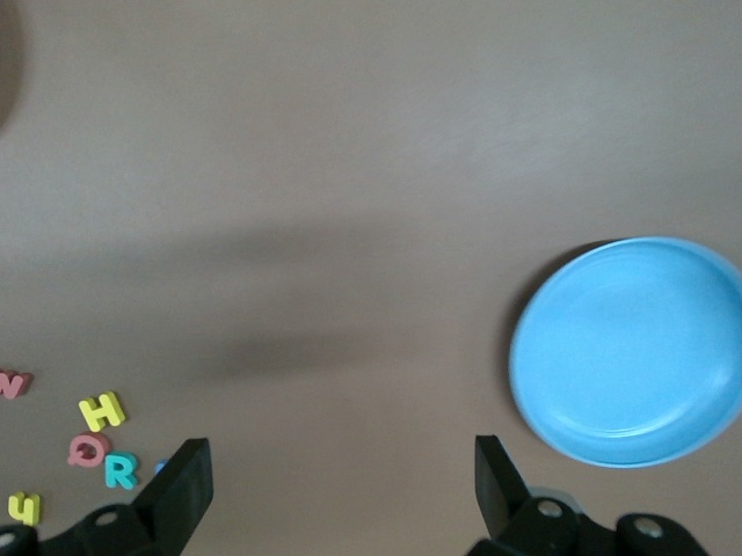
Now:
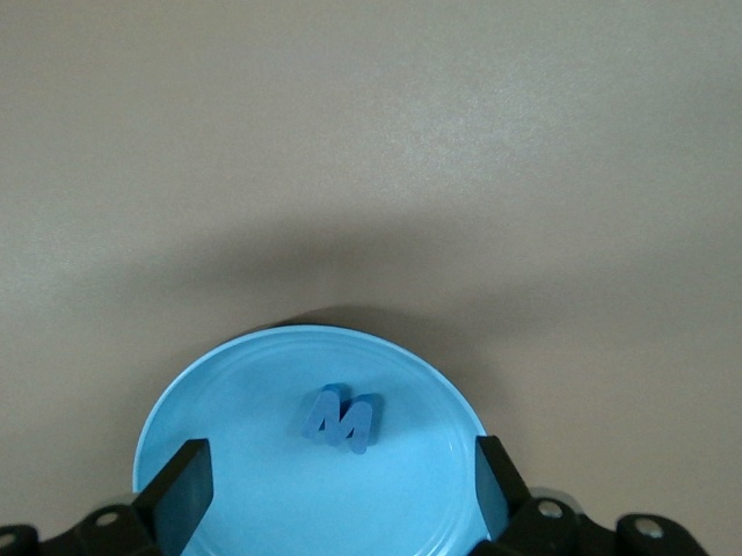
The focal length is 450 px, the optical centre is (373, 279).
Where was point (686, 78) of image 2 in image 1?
out of view
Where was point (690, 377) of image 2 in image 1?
out of view
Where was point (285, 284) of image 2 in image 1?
[637, 211]
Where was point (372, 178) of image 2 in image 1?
[715, 151]
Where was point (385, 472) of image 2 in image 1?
[667, 351]
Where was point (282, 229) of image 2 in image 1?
[646, 175]
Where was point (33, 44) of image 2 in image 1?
[522, 24]
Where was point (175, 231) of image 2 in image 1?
[576, 163]
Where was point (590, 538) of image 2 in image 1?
on the gripper
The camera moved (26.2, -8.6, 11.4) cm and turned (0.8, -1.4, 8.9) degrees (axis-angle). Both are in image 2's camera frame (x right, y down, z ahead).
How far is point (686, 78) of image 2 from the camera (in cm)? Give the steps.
Same point in image 1: out of view, so can't triangulate
Estimated depth ≈ 22.1 cm
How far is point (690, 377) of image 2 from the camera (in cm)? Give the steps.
Same point in image 1: out of view, so can't triangulate
Estimated depth ≈ 24.9 cm
